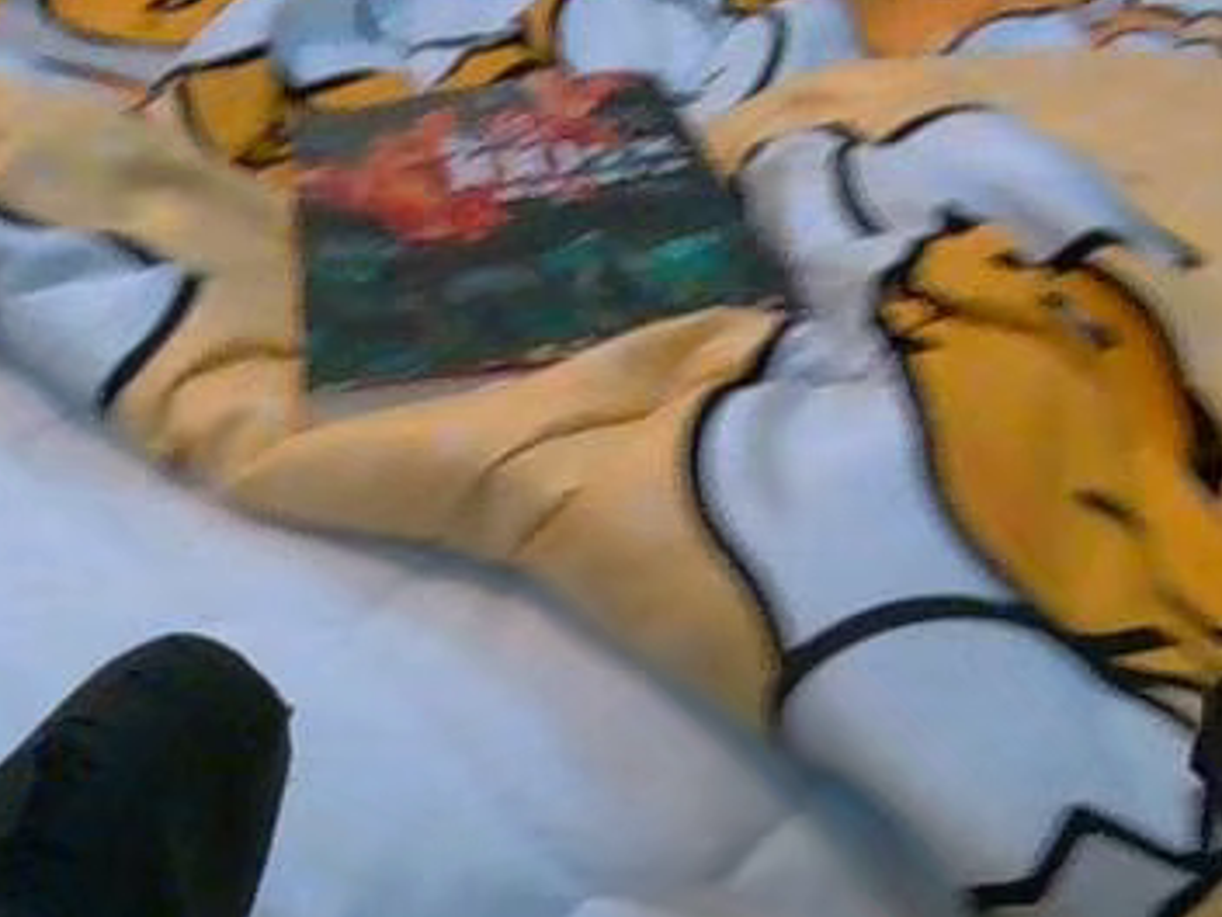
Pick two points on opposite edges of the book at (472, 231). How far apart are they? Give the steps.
Real size ~ 13.5 cm
Endpoints: (299, 265), (718, 183)
Apparent size = sqrt((718 - 299)**2 + (265 - 183)**2) = 427 px
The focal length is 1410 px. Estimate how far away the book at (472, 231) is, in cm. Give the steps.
Depth = focal length * real size / apparent size = 1410 * 13.5 / 427 = 44.6 cm
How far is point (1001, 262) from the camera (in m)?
0.366
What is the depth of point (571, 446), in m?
0.335
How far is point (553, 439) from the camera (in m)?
0.336
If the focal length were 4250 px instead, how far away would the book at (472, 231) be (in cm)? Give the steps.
Depth = focal length * real size / apparent size = 4250 * 13.5 / 427 = 134.4 cm
